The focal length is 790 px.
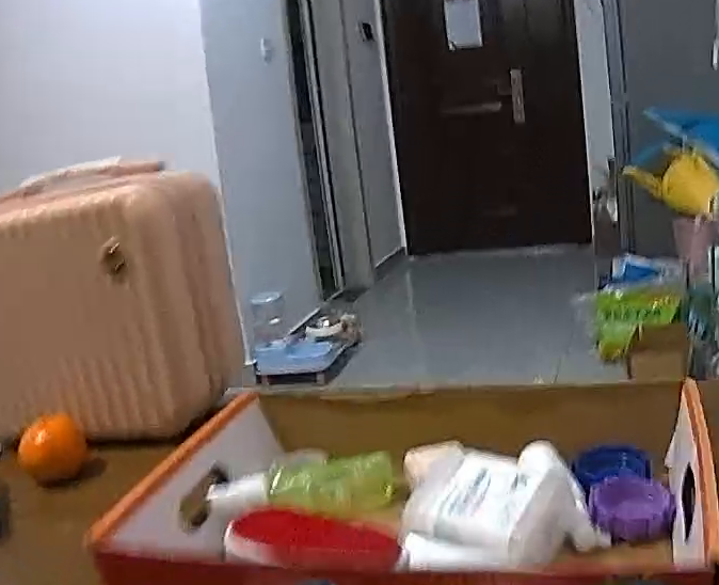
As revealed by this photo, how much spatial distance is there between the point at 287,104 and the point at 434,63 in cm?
145.2

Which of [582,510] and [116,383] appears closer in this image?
[582,510]

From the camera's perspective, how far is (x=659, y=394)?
0.489 m

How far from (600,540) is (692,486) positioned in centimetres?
6.3

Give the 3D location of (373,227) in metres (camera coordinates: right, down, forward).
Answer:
(0.078, -0.370, 4.561)

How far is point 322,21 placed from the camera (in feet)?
13.199

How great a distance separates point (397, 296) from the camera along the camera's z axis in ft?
13.501

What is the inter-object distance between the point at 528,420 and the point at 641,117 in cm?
255.9

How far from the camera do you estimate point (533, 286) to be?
3946 millimetres

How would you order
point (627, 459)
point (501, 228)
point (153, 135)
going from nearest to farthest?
point (627, 459), point (153, 135), point (501, 228)

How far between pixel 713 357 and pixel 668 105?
1109mm

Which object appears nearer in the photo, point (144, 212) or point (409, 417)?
point (409, 417)

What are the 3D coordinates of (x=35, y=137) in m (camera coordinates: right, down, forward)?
(-1.347, -0.668, 3.063)

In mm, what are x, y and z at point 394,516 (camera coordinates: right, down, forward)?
(21, 145, 503)

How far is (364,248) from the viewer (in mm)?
4326

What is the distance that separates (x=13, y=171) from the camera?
3.138 m

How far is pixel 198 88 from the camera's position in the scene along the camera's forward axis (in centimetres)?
281.0

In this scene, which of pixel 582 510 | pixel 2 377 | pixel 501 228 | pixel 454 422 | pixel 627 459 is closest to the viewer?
pixel 582 510

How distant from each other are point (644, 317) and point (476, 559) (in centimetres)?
243.0

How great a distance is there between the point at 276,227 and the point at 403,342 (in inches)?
28.63

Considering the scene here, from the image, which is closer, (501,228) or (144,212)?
(144,212)

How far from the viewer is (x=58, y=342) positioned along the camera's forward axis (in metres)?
0.683

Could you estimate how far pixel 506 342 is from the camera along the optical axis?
316.0 centimetres
